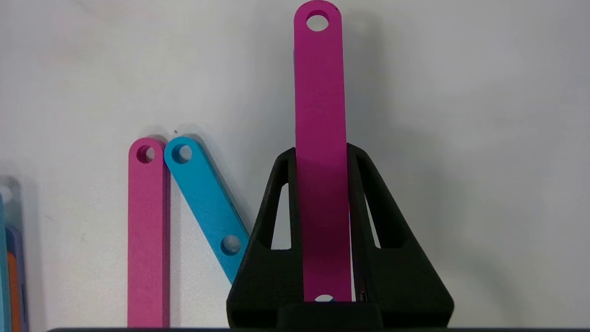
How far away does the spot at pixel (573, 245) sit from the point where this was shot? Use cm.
14.3 cm from the camera.
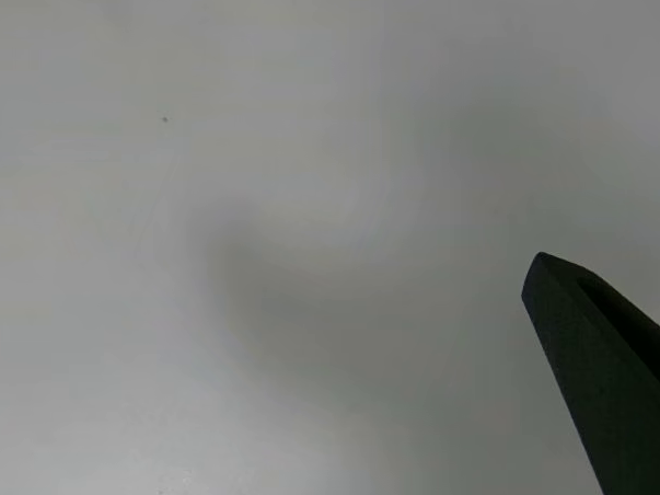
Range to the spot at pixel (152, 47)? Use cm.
Somewhere near 26.8 cm.
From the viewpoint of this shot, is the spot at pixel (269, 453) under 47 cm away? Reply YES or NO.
YES.
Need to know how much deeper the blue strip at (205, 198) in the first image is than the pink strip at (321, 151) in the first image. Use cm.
Roughly 2.2 cm farther from the camera.
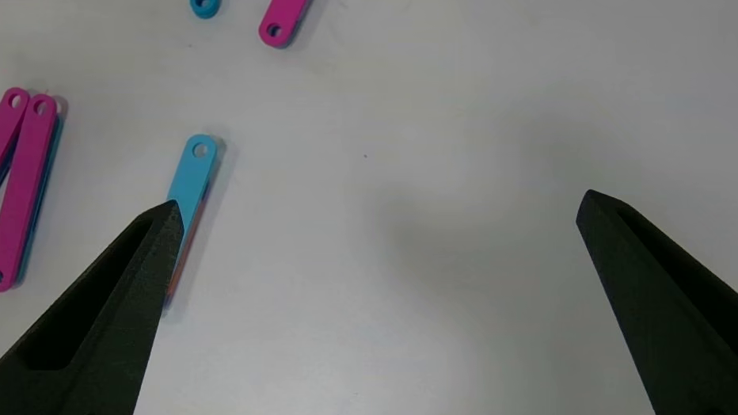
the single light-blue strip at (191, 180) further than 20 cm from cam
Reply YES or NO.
YES.
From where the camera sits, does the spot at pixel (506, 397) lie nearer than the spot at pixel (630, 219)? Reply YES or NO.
NO.
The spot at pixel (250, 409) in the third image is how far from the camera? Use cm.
28.6 cm from the camera.
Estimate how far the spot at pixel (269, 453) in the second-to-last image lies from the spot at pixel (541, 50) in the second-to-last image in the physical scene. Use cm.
They're about 17.1 cm apart.
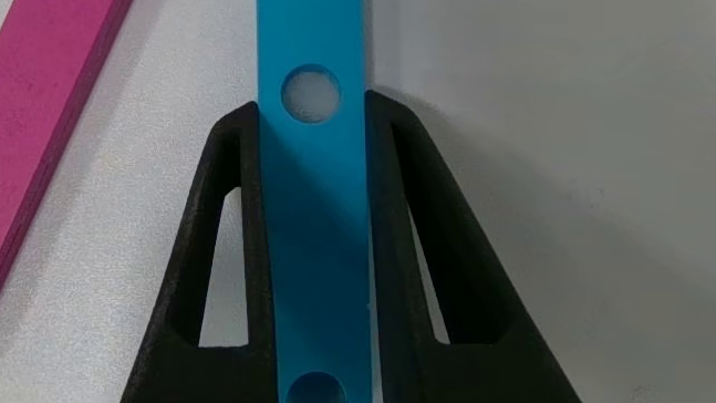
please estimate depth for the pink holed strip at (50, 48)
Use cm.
Somewhere near 12.1 cm.
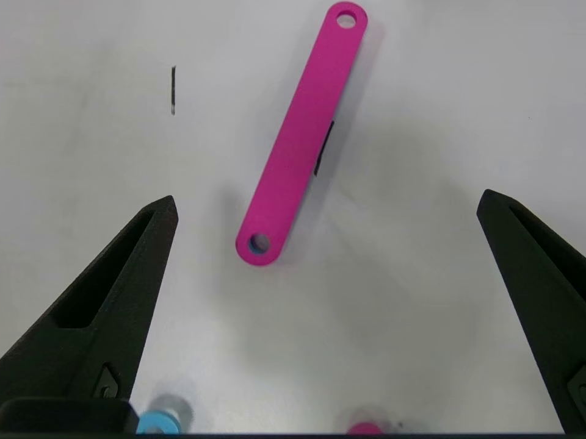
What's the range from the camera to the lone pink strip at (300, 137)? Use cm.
17.4 cm or so.
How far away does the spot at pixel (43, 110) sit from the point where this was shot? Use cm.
The depth is 19.2 cm.
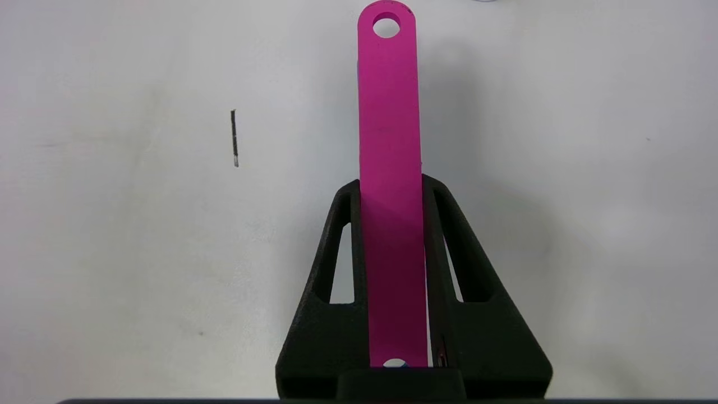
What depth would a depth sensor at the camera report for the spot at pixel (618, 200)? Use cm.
Approximately 14.8 cm.
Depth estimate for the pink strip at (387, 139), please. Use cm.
It's roughly 12.2 cm from the lens.
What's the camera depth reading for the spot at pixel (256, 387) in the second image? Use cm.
About 25.0 cm.
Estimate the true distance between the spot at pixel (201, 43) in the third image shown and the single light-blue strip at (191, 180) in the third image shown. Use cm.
Straight line: 9.5 cm.
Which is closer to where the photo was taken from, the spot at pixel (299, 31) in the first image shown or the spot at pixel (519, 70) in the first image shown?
It looks like the spot at pixel (299, 31) in the first image shown is nearer.
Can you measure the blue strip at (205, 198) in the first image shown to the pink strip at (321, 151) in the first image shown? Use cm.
Approximately 6.2 cm.
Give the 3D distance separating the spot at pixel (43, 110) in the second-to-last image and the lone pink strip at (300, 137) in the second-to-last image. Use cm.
Somewhere around 12.6 cm.
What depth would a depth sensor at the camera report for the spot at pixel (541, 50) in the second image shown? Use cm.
Somewhere near 27.5 cm.
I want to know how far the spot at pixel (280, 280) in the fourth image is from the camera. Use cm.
12.0 cm or so.
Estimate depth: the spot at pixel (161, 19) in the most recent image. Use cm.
Depth: 16.5 cm.
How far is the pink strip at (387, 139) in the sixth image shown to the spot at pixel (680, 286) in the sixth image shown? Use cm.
I'd say 13.0 cm.
